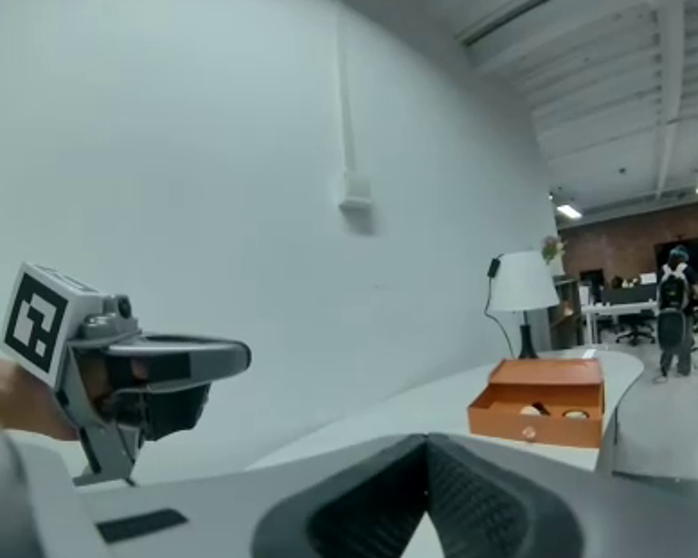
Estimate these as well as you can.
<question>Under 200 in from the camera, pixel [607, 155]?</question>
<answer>yes</answer>
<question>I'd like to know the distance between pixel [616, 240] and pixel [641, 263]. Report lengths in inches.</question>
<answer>25.6</answer>
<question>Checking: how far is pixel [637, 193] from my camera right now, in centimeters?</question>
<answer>299.3</answer>
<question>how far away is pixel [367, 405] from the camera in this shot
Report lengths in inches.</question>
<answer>27.0</answer>
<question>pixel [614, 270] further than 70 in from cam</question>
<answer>yes</answer>
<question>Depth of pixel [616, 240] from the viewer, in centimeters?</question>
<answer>335.7</answer>
